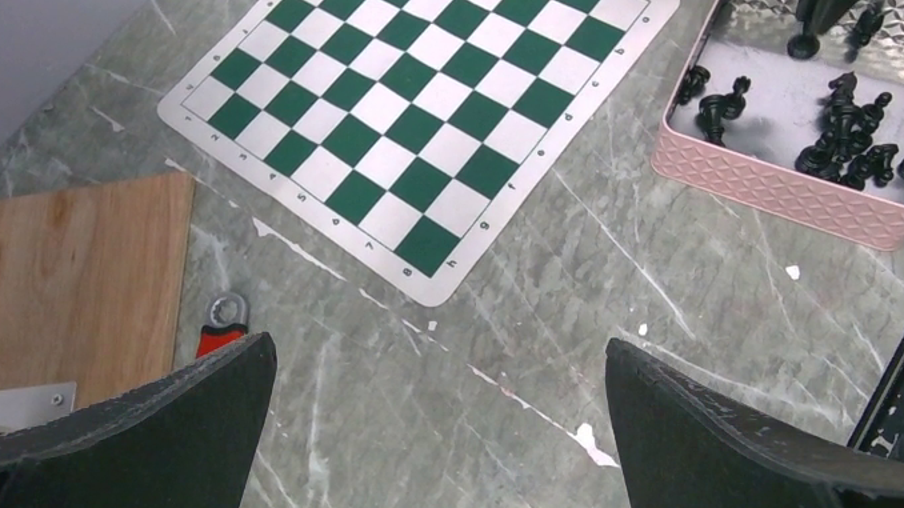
whats the distance to the board near 394,94 from the gripper fingers
Measure in centimeters.
37.9
